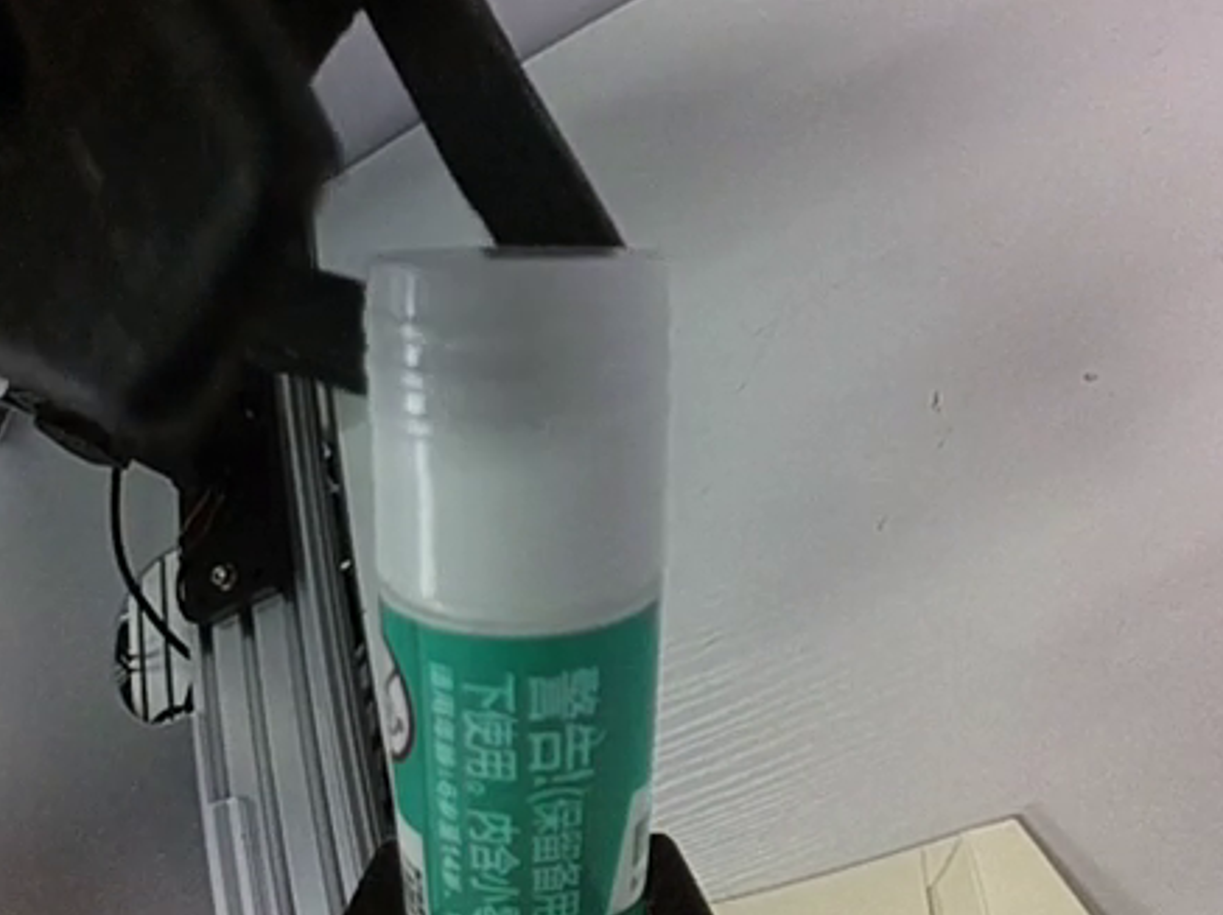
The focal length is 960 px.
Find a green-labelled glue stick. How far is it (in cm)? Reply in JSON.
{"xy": [516, 362], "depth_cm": 5.3}
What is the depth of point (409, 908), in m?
0.067
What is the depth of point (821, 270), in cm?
40.4
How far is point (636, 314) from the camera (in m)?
0.056
